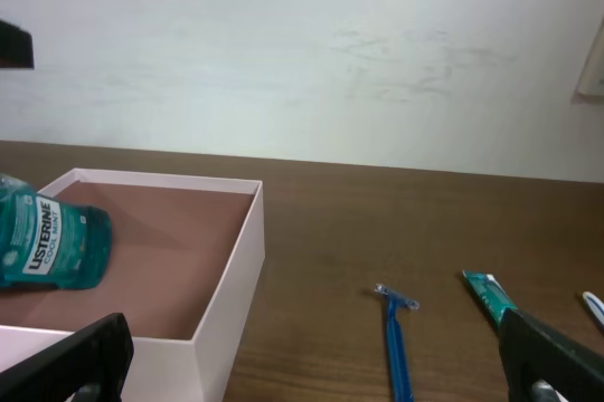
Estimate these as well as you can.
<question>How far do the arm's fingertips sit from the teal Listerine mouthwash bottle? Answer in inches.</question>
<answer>10.4 inches.</answer>
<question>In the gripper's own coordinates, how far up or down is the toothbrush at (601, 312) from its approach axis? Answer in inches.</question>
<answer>6.2 inches down.</answer>
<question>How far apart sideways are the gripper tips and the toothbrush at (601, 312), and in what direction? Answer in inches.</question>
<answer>10.5 inches to the right.</answer>
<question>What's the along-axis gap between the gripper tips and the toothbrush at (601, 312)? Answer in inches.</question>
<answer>7.2 inches.</answer>
